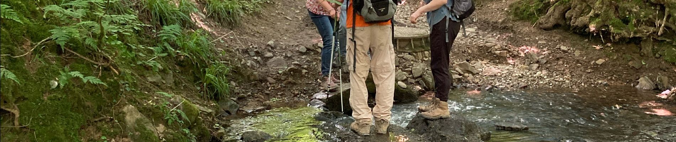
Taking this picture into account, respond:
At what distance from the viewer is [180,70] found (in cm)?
578

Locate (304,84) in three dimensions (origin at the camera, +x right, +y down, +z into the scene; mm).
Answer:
(-494, 199, 7098)

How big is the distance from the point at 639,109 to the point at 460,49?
126 inches

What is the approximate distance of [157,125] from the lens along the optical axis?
3.96 meters

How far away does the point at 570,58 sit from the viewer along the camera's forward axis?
27.8 ft

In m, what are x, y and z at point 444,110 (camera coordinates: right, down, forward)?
(1.02, 0.38, 4.69)

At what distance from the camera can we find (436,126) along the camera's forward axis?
4648 millimetres

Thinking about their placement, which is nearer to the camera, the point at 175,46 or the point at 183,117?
the point at 183,117

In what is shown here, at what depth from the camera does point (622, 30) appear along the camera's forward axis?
321 inches

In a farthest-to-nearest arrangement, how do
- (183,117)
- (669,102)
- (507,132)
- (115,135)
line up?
(669,102)
(507,132)
(183,117)
(115,135)

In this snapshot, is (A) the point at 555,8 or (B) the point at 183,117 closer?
(B) the point at 183,117

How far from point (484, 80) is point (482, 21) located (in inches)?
116

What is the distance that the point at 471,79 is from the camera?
25.9ft

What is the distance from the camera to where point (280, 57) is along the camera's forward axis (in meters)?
7.53

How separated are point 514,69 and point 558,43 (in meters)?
1.23

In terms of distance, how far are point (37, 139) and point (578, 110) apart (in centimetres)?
591

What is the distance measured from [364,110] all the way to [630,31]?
5991 millimetres

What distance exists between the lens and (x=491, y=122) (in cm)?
562

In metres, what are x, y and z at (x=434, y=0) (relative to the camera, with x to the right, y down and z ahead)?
(0.82, -0.60, 4.15)

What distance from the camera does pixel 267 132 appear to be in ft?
16.6

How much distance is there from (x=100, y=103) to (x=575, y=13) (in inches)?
318

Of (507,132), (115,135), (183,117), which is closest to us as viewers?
(115,135)

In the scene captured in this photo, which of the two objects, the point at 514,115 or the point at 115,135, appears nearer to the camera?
the point at 115,135
